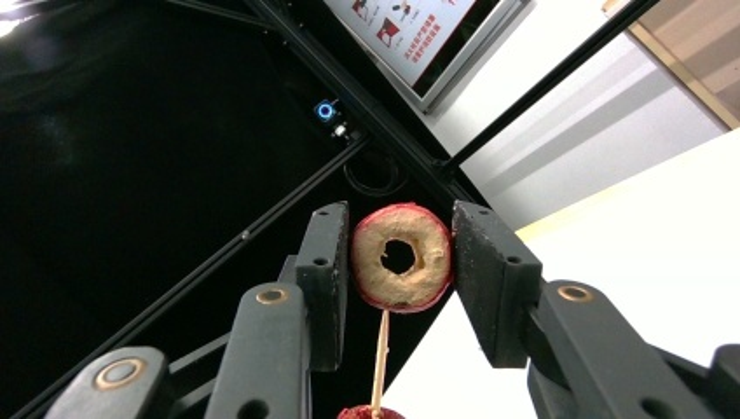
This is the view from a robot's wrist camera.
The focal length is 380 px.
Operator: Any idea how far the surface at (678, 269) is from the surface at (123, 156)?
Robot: Roughly 140 cm.
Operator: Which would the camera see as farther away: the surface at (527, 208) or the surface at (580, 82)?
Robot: the surface at (527, 208)
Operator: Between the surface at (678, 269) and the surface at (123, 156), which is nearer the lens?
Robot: The surface at (678, 269) is nearer the lens.
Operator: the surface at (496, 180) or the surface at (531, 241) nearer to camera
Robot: I'd say the surface at (531, 241).
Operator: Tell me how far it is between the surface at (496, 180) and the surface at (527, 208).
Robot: That's roughly 19 cm.
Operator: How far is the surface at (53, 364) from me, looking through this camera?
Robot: Roughly 101 cm from the viewpoint.
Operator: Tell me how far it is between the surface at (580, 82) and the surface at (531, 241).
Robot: 109 cm or so.
